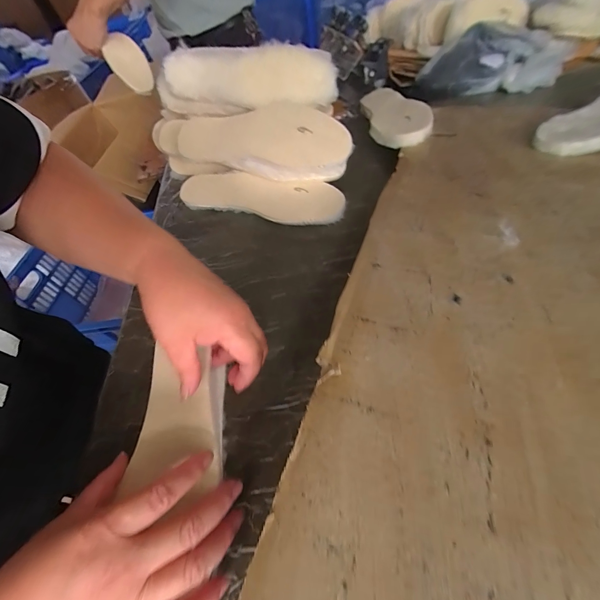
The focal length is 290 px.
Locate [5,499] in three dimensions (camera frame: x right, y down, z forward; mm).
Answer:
(-290, 196, 287)

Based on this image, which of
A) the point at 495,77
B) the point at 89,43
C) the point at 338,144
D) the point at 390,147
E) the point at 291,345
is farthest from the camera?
the point at 89,43

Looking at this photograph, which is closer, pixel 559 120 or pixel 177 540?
pixel 177 540

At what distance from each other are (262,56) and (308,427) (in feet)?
1.72

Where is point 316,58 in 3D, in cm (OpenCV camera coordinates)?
(2.5, -36.5, 44.0)

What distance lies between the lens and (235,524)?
21.7cm

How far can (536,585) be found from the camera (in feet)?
0.39

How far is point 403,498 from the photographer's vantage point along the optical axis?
144mm

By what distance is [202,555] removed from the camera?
0.19 metres

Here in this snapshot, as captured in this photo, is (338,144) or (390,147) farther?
(390,147)

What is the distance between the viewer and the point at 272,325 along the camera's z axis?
343 millimetres

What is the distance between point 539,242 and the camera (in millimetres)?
269

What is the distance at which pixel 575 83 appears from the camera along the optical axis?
521 mm

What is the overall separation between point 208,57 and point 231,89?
72 mm

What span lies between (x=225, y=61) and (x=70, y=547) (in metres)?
0.60

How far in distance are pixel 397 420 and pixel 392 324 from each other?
0.240ft

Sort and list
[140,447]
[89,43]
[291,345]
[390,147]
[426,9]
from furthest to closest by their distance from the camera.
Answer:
[89,43] → [426,9] → [390,147] → [291,345] → [140,447]

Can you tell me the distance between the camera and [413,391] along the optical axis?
184mm

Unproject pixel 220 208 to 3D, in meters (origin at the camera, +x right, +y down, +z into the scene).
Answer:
(-0.129, -0.149, 0.474)

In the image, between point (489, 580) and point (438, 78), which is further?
point (438, 78)

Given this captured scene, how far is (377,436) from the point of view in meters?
0.17

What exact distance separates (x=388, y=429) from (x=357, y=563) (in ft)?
0.21

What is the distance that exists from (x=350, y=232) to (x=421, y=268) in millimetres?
173
